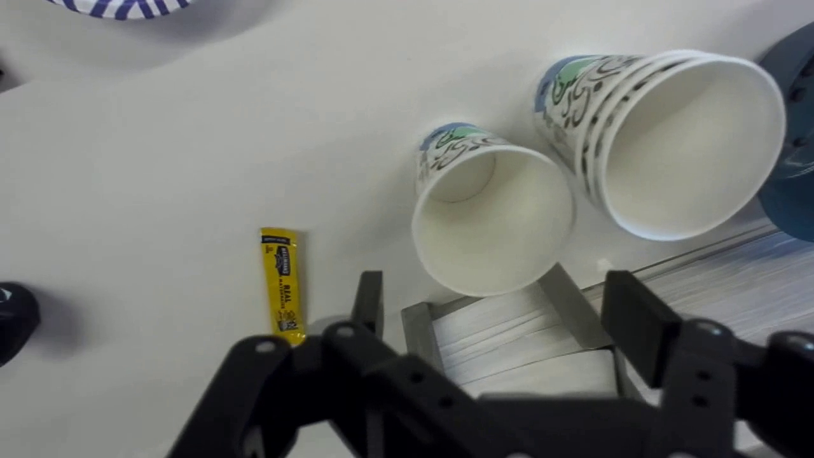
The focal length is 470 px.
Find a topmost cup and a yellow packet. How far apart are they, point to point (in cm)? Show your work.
Topmost cup: pixel (696, 149), depth: about 24.7 cm
Yellow packet: pixel (282, 280), depth: about 36.2 cm
Gap in the image plane: about 26.3 cm
Depth gap = 36.2 - 24.7 = 11.5 cm
Total distance = sqrt(gap in the image plane^2 + depth gap^2) = sqrt(26.3^2 + 11.5^2) = 28.7 cm
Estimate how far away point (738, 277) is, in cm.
37.5
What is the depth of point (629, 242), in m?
0.393
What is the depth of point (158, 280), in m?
0.357
